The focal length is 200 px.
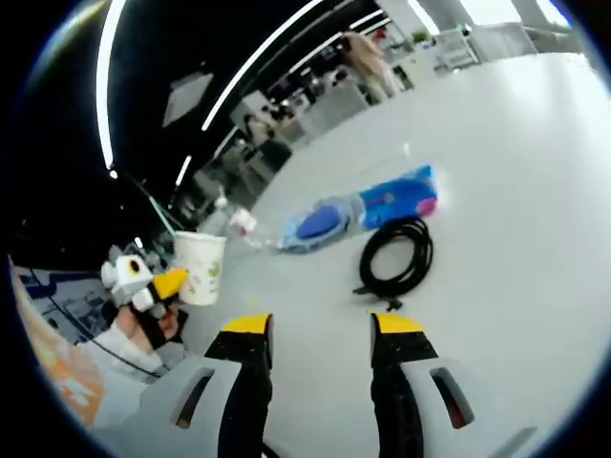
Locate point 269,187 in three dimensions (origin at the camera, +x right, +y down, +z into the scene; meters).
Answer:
(-0.241, -0.183, 1.003)

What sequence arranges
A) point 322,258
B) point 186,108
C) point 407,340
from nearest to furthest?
point 407,340
point 322,258
point 186,108

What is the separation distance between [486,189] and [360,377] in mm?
282

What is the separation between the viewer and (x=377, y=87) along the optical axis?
211.3 cm

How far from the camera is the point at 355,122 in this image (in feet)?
2.715

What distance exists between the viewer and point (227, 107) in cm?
367.1

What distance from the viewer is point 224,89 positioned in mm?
3150

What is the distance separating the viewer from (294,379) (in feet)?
0.674

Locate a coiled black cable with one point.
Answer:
(396, 258)

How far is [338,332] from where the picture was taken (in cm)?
22.5

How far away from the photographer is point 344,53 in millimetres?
1931

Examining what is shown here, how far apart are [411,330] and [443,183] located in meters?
0.265

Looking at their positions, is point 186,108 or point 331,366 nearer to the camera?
point 331,366

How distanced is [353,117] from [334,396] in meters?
1.070

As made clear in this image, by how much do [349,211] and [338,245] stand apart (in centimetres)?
8.1

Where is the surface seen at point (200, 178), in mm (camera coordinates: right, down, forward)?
(-2873, -1104, 4347)

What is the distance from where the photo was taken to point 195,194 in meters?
4.393

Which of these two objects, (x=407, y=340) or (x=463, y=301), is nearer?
(x=407, y=340)
